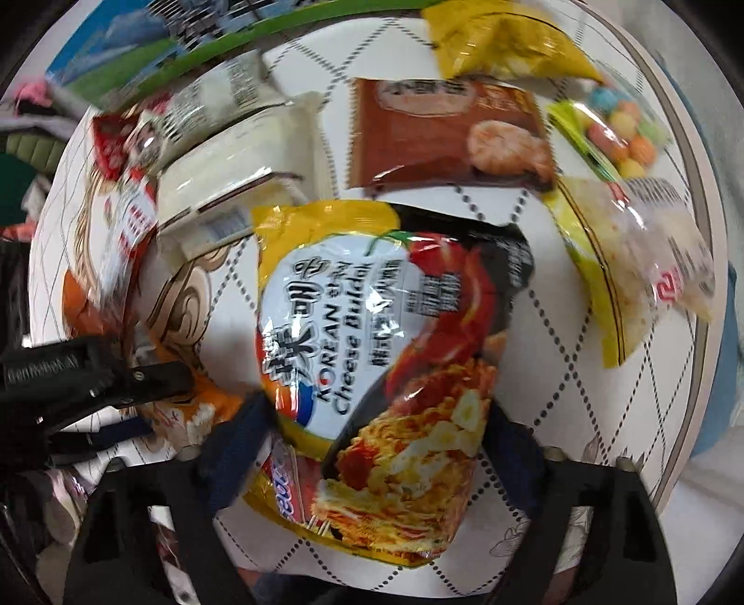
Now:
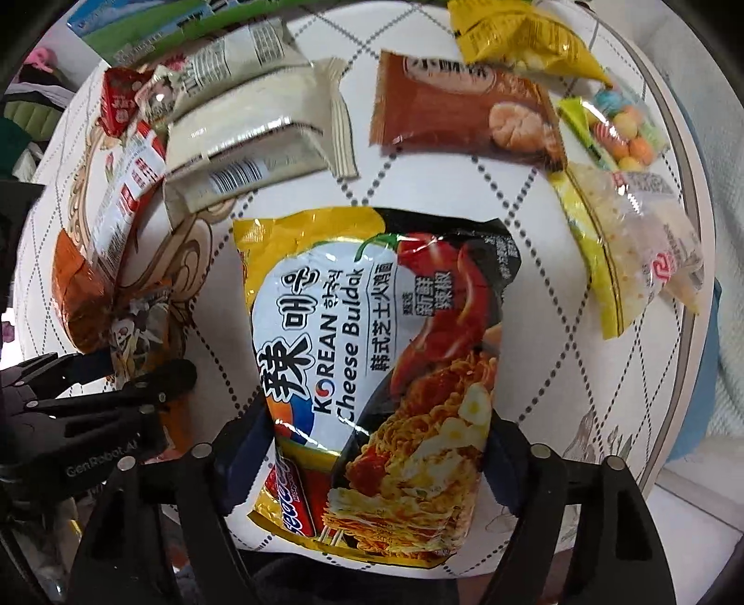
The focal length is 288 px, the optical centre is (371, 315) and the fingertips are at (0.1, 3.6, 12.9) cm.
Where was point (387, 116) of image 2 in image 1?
[364, 152]
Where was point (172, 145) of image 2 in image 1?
[162, 197]
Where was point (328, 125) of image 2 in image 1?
[310, 167]
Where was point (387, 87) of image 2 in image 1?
[363, 119]
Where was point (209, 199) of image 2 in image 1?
[203, 247]
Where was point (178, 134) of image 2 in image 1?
[167, 185]
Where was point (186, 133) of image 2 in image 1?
[173, 185]
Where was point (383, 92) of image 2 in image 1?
[360, 125]
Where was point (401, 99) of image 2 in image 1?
[377, 131]
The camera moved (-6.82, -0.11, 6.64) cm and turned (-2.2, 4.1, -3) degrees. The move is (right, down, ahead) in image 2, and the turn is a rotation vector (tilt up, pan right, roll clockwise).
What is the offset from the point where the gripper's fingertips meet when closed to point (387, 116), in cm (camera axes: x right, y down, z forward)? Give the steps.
In image 1: (364, 152)
Lens distortion: too large to triangulate
Depth ≈ 16.8 cm
Right of the camera ≈ 1.1 cm
Down from the camera ≈ -14.1 cm
Offset = (right, down, depth) - fingertips = (1.1, -14.1, 16.8) - (0.1, 3.6, 12.9) = (1.0, -17.7, 3.9) cm
Between the fingers? no
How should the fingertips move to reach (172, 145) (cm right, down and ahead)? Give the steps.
In image 1: (162, 197)
Lens distortion: too large to triangulate
Depth ≈ 15.5 cm
Right of the camera ≈ -15.7 cm
Down from the camera ≈ -13.3 cm
Offset = (right, down, depth) - fingertips = (-15.7, -13.3, 15.5) - (0.1, 3.6, 12.9) = (-15.8, -16.9, 2.6) cm
Between the fingers? no
